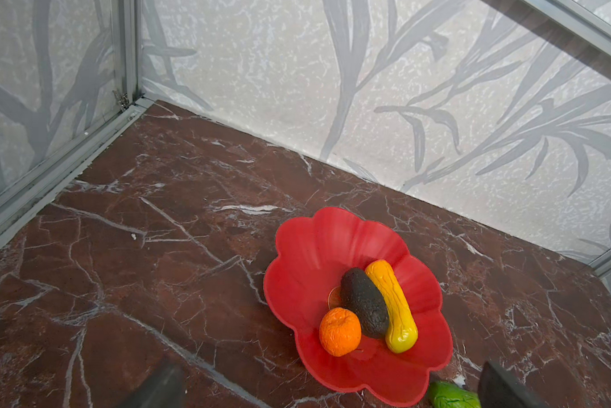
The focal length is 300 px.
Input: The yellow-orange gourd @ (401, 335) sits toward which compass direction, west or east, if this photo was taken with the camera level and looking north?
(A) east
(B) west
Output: (A)
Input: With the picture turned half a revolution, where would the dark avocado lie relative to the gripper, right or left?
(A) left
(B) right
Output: (A)
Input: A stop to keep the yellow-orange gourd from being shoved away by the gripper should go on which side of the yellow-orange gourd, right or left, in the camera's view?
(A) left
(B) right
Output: (B)
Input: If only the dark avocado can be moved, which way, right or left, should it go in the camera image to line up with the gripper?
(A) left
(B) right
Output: (A)
